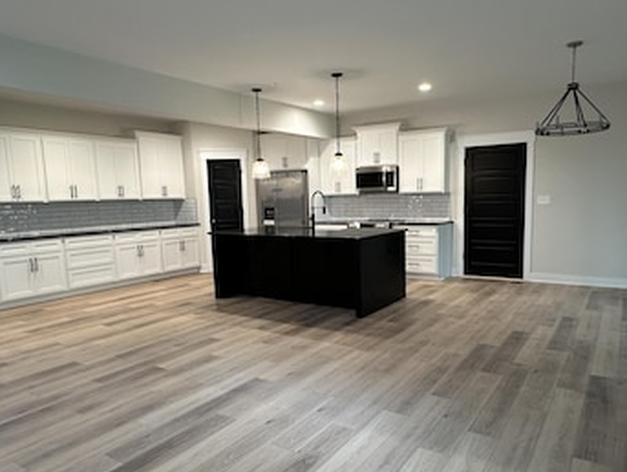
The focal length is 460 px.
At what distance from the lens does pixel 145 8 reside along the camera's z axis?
12.0ft

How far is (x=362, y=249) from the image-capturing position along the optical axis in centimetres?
489

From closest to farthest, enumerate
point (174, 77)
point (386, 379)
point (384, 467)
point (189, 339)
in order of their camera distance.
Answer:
point (384, 467), point (386, 379), point (189, 339), point (174, 77)

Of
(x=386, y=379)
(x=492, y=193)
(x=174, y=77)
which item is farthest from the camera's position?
(x=492, y=193)

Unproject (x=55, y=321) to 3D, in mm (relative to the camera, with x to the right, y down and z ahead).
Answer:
(-2876, 977, 5285)

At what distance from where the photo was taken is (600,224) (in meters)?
6.14

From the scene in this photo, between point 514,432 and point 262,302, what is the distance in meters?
3.76

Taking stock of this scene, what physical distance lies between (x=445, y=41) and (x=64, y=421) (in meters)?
4.31

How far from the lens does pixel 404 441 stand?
2.44 meters

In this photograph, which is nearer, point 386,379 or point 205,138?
point 386,379

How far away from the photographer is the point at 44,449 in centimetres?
254

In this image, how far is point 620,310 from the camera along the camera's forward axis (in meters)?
4.94

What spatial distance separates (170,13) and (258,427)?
315 centimetres

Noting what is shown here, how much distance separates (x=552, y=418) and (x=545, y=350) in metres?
1.26

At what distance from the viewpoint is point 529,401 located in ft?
9.34

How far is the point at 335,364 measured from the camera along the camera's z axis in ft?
11.8

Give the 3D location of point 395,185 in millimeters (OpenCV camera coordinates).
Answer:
(1364, -789, 7468)

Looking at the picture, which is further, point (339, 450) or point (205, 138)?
point (205, 138)

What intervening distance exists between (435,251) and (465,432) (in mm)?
4643

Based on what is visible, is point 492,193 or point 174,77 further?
point 492,193

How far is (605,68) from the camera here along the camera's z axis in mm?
5263

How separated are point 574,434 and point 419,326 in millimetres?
2165

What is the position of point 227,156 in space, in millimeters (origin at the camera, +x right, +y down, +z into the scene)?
(-1484, -1373, 8313)
